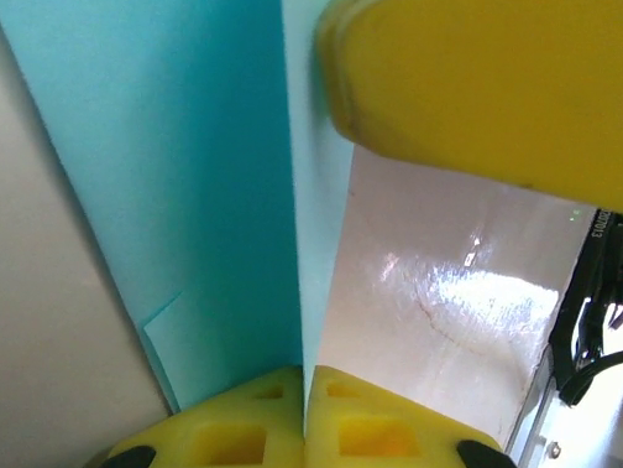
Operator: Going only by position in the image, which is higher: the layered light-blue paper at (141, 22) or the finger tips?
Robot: the layered light-blue paper at (141, 22)
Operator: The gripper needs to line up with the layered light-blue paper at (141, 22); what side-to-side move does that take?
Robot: left by 0.022 m
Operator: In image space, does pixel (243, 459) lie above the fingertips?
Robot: no
